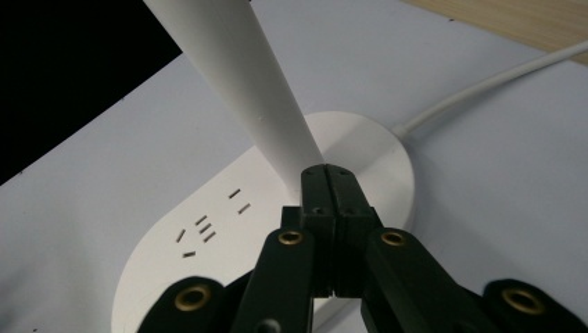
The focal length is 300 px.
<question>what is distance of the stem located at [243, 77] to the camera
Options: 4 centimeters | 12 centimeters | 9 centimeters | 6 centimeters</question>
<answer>9 centimeters</answer>
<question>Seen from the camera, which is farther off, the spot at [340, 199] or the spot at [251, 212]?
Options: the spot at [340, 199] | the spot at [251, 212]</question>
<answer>the spot at [251, 212]</answer>
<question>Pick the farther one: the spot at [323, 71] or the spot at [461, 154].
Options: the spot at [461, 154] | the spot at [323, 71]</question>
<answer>the spot at [323, 71]</answer>
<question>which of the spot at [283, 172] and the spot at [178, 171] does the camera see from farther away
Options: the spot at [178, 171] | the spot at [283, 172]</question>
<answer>the spot at [178, 171]</answer>
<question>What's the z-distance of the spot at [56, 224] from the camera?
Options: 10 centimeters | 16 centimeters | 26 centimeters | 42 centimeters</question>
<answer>26 centimeters</answer>
